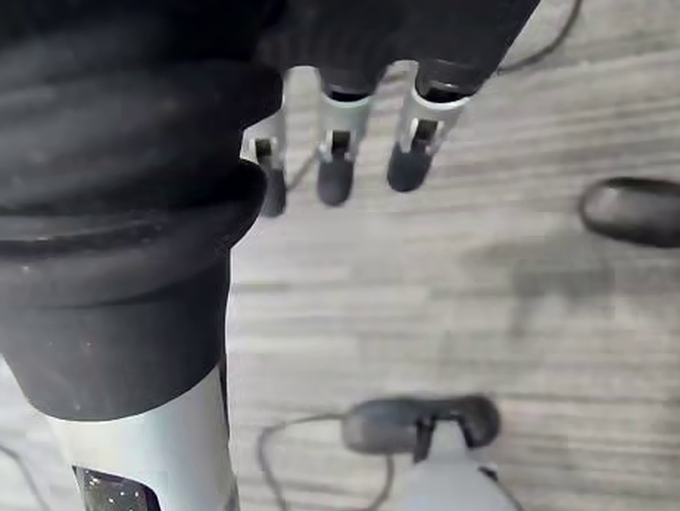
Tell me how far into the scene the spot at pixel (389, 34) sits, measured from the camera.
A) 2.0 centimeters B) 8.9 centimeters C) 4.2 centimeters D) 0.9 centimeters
B
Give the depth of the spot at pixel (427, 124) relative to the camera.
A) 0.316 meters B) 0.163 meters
B
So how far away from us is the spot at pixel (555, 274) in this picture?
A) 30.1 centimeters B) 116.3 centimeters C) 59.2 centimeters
C
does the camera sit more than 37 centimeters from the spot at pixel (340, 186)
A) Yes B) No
B
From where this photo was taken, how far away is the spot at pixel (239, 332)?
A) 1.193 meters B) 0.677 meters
B
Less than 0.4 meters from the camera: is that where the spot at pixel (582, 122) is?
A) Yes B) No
B
